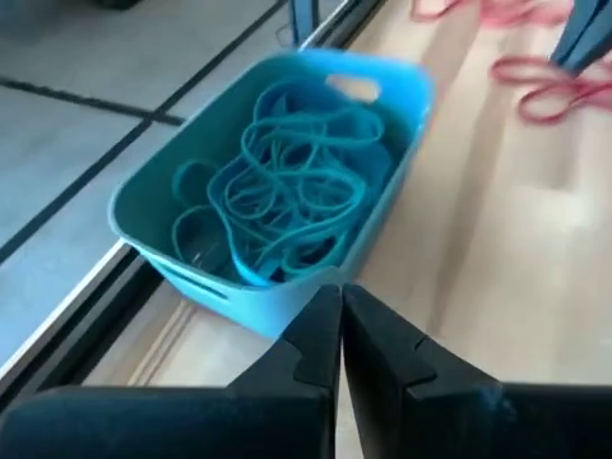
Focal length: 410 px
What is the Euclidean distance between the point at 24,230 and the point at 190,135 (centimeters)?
164.9 cm

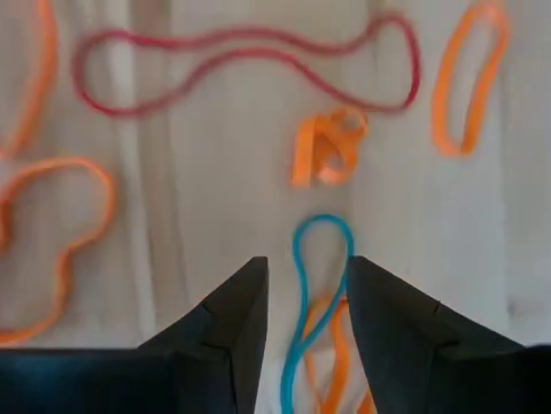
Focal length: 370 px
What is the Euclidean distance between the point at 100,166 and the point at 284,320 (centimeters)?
9.5 cm

